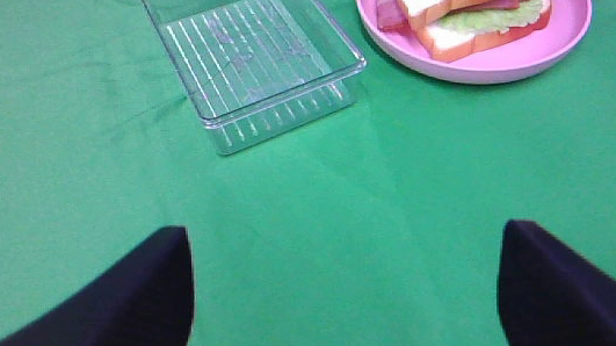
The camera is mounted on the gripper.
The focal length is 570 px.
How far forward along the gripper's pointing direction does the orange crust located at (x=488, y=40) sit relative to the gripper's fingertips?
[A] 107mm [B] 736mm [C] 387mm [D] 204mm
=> [C]
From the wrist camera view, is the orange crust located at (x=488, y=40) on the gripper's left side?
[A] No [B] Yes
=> [A]
